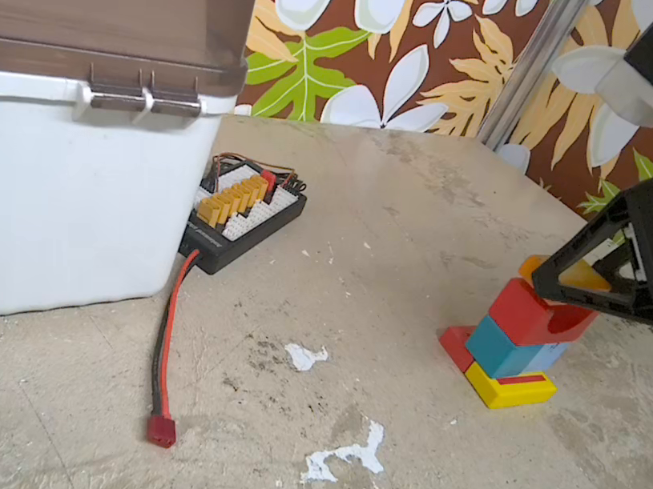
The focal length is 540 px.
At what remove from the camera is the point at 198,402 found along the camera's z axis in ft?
0.917

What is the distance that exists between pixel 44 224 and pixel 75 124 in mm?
53

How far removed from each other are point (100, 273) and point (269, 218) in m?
0.167

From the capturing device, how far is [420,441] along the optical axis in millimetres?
328

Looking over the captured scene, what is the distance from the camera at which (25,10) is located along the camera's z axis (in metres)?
0.182

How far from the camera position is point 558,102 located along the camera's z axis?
0.879 metres

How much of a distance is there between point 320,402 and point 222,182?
19.2cm

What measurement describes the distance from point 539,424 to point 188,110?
1.007ft

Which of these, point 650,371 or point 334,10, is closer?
point 650,371

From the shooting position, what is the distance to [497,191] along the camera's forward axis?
0.726m

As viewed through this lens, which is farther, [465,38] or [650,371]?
[465,38]

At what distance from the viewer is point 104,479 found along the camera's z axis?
0.740 ft

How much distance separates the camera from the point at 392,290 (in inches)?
17.56

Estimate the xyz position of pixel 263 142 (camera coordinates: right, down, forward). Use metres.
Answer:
(-0.070, -0.101, 0.568)

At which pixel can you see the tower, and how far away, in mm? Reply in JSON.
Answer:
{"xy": [513, 336], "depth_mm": 366}

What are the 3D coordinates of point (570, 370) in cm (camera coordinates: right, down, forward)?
(18.8, 9.4, 46.0)

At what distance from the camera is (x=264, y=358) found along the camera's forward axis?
325 millimetres
